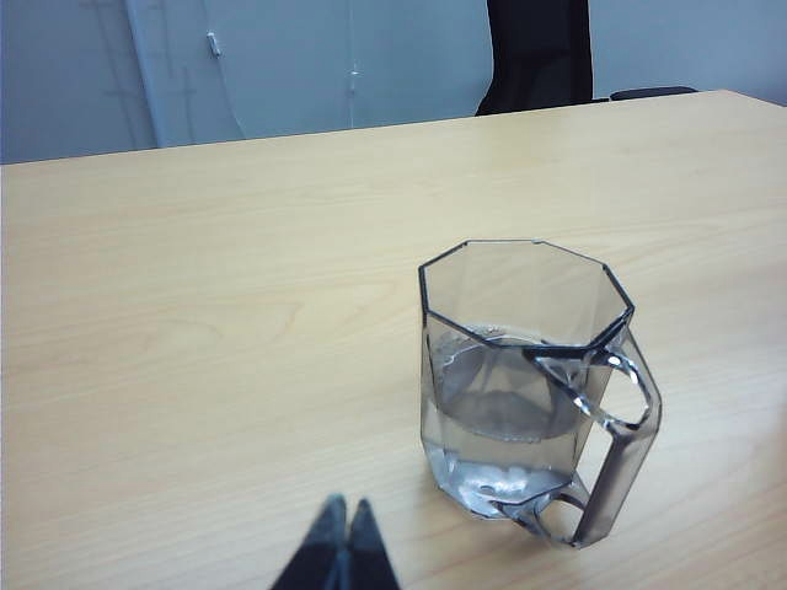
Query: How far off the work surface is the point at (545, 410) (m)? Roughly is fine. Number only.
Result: 0.07
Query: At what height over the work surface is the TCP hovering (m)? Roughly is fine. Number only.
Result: 0.13
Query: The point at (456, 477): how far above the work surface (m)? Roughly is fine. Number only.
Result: 0.02
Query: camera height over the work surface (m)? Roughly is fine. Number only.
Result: 0.22
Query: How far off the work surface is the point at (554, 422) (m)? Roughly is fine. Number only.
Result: 0.07
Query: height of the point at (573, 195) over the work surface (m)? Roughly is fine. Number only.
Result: 0.00
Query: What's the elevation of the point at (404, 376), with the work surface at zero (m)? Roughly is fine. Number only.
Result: 0.00
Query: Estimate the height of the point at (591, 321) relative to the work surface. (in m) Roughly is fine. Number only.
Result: 0.08
